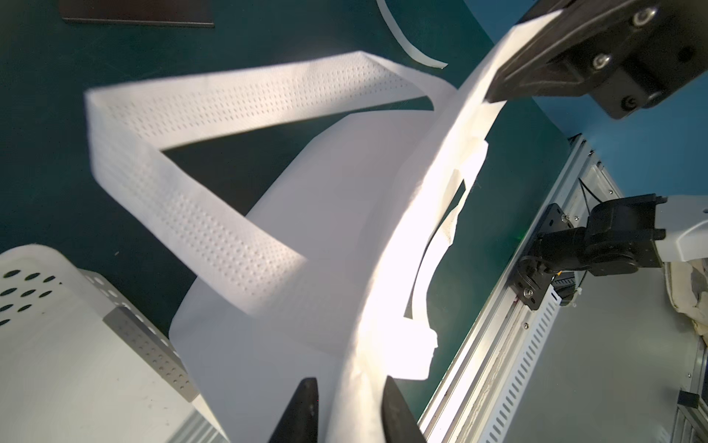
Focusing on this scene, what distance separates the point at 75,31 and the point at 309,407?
395mm

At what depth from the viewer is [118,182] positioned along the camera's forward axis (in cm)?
8.9

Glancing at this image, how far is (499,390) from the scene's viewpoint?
369mm

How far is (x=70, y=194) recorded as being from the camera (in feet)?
0.74

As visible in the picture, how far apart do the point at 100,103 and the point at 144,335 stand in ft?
0.47

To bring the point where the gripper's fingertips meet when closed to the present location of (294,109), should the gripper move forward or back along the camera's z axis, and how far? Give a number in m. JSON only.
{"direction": "forward", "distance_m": 0.039}

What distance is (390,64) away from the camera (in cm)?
13.8

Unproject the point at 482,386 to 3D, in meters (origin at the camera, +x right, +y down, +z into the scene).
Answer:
(0.194, 0.202, 0.361)

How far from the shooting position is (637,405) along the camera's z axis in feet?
1.56

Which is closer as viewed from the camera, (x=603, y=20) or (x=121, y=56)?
(x=603, y=20)

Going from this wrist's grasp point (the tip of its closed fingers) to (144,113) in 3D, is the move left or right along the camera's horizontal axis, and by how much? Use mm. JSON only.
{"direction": "left", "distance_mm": 82}

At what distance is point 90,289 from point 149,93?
0.14m

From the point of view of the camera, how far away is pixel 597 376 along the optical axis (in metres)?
0.45

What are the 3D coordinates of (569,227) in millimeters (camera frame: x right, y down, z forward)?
(418, -19, 469)

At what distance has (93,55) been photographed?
0.25 m

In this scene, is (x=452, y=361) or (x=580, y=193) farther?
(x=580, y=193)

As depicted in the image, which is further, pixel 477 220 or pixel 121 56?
pixel 477 220

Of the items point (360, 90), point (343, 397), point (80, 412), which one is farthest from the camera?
point (80, 412)

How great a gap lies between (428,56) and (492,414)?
532 millimetres

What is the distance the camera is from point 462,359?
1.167 ft

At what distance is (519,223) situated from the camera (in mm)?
438

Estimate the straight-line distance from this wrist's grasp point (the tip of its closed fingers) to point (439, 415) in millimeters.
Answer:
317

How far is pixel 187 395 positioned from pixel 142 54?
1.054 feet

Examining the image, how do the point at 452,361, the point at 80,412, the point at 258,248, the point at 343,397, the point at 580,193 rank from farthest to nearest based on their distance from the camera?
the point at 580,193 → the point at 452,361 → the point at 80,412 → the point at 258,248 → the point at 343,397

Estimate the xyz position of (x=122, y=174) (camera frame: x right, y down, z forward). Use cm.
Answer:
(-8.2, -2.1, 8.9)

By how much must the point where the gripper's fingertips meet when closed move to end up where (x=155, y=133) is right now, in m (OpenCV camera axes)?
(-0.079, -0.090, 0.005)

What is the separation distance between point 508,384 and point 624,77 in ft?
1.28
